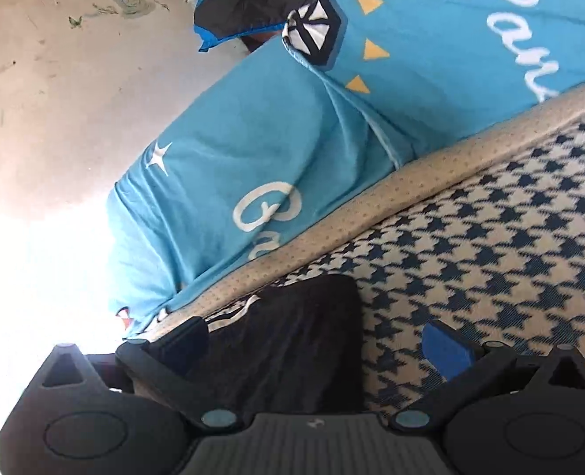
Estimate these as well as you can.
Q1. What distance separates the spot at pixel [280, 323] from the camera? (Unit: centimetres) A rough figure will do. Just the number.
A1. 22

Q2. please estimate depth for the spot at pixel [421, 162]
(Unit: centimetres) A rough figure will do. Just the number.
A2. 24

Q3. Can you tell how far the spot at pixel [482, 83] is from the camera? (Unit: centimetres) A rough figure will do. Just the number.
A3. 21

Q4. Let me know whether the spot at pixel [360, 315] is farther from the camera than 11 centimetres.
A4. yes

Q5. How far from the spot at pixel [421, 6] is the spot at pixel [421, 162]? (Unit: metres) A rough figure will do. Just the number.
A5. 0.13

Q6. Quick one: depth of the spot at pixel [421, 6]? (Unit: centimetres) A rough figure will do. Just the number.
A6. 20

